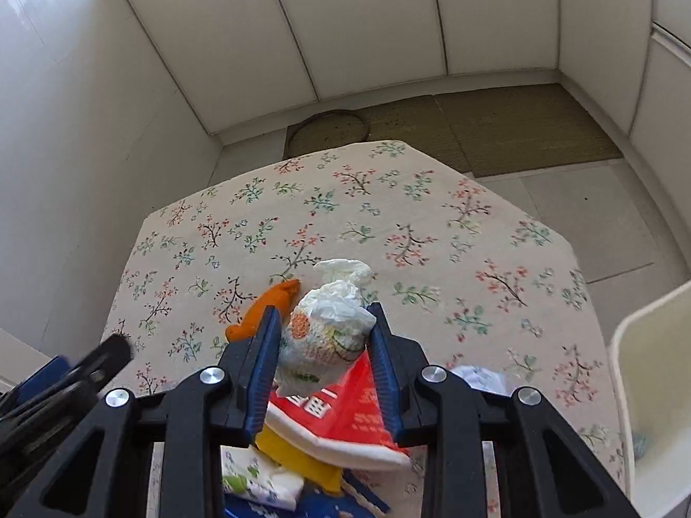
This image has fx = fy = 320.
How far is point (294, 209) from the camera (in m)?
0.397
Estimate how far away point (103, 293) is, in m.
0.541
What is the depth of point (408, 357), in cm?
9.1
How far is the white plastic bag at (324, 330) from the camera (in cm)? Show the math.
Physical size ≈ 3.0 cm
Endpoints: (291, 316), (363, 348)
Apparent size = √((363 − 291)² + (348 − 316)²) = 79 px
Distance from the camera = focal length × physical size ÷ apparent size = 320 × 3.0 ÷ 79 = 12.2 cm
